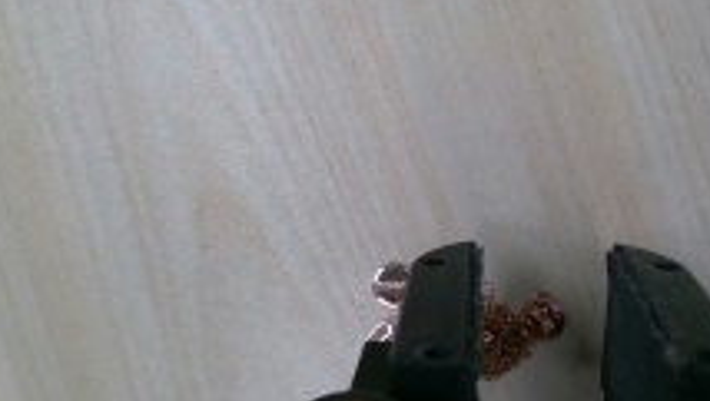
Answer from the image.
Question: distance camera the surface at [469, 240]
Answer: 11.3 centimetres

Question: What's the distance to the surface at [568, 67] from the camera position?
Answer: 11.1 centimetres

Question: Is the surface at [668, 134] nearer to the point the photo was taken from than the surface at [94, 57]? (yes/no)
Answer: yes

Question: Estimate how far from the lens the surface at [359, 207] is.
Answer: 11.9 centimetres

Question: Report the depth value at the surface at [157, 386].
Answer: 12.8 centimetres

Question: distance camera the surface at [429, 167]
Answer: 11.7 centimetres

